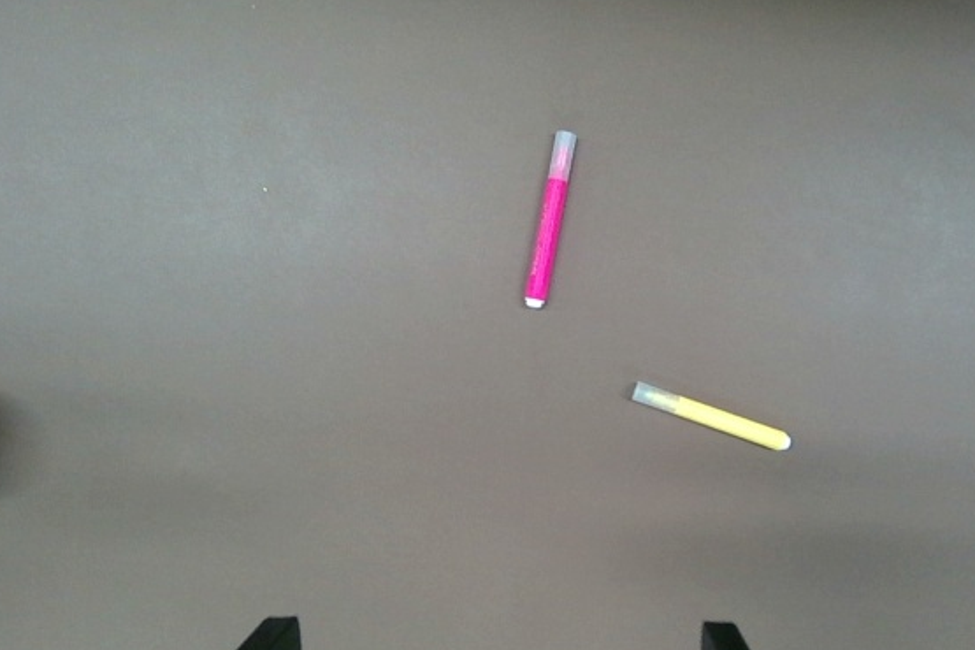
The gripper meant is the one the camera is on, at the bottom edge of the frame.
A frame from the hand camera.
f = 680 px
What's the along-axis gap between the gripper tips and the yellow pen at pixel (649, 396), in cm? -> The yellow pen at pixel (649, 396) is 38.3cm ahead.
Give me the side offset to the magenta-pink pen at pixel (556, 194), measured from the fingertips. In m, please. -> From here, 0.016m to the right.
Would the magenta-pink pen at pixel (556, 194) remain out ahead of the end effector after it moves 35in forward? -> Nope.
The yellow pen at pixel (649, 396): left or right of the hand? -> Going by the photo, right.
